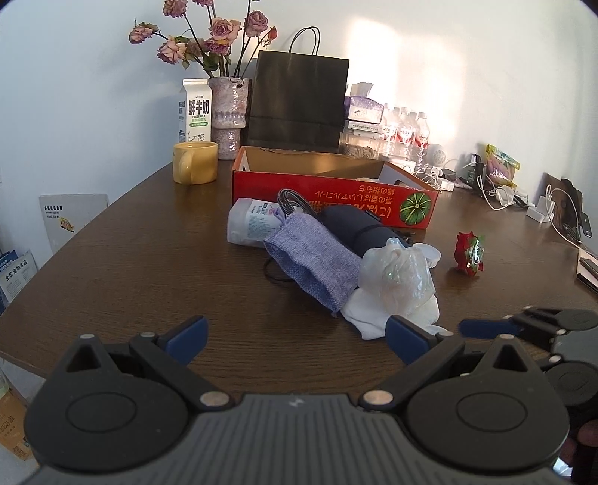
### I'd like to know which is nearer the camera: the yellow mug or the black paper bag.
the yellow mug

### How far does the white cloth lie from the point of view of this shot?
around 223 millimeters

### Of the purple cloth pouch and the open red cardboard box, which has the smaller depth?
the purple cloth pouch

### Tell me the distance from the viewpoint to the dark navy case.
around 324 millimeters

### Work out whether the milk carton or the white bottle is the more distant one.
the milk carton

